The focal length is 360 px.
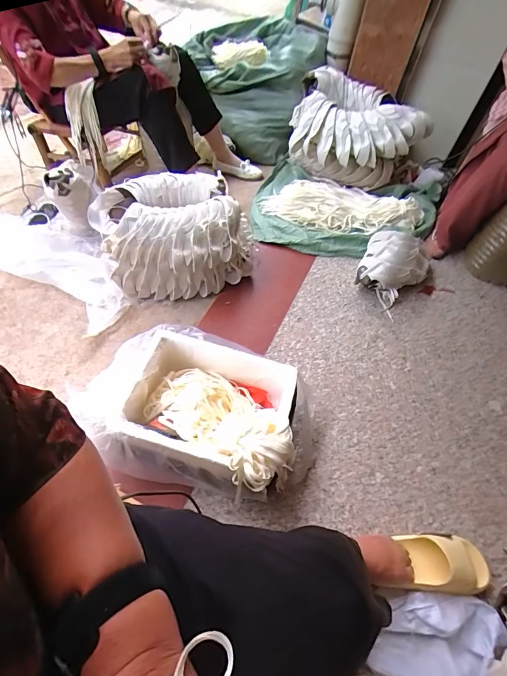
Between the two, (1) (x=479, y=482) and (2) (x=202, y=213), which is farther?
(2) (x=202, y=213)

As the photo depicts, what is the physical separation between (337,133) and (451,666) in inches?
57.14

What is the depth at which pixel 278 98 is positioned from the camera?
4.800 feet

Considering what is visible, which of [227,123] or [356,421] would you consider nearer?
[356,421]

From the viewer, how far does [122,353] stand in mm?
841

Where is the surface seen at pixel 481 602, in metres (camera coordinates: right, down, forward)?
(0.442, 0.511, 0.703)

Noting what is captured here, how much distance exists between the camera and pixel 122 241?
1.069 metres

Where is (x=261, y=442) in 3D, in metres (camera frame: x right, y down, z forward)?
(0.015, 0.197, 0.685)

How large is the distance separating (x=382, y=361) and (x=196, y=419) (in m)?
0.580

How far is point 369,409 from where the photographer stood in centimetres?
95.6

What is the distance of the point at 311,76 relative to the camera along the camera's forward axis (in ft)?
4.145

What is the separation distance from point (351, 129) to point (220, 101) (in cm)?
78.8

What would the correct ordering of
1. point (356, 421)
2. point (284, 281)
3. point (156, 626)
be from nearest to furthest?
point (156, 626) < point (356, 421) < point (284, 281)

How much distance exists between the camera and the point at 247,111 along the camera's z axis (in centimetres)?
158.3

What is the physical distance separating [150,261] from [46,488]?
87.2 centimetres

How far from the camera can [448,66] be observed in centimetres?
134.0

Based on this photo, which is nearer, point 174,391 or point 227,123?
point 174,391

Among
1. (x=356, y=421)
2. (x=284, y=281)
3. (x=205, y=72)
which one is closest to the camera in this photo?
(x=356, y=421)

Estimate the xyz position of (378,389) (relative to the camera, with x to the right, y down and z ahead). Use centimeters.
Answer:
(34.0, 13.9, 99.1)

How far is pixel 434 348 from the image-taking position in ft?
3.546

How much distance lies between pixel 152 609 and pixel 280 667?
6.68 inches

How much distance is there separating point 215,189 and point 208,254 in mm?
227

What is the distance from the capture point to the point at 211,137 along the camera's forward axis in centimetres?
150.4
